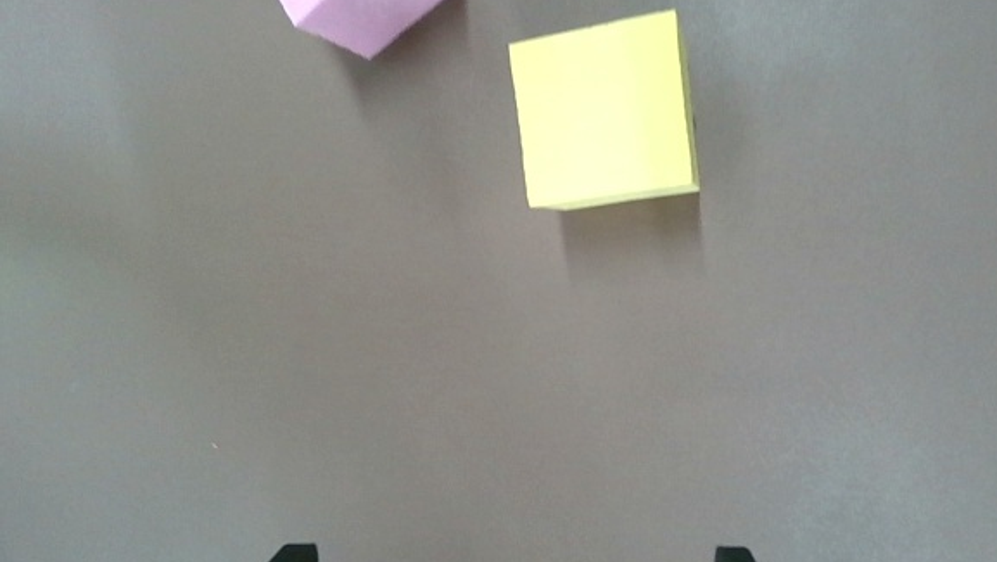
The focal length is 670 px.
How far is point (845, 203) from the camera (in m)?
0.283
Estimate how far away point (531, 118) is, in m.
0.250
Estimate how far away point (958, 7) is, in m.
0.261
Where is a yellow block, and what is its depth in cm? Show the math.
Position in the image: (600, 90)
Endpoints: (592, 26), (616, 201)
Size in the image = √((616 - 592)² + (201 - 26)²) = 177 px
Real size ≈ 6.3 cm
Depth = focal length · real size / size in the image = 670 · 6.3 / 177 = 23.8 cm
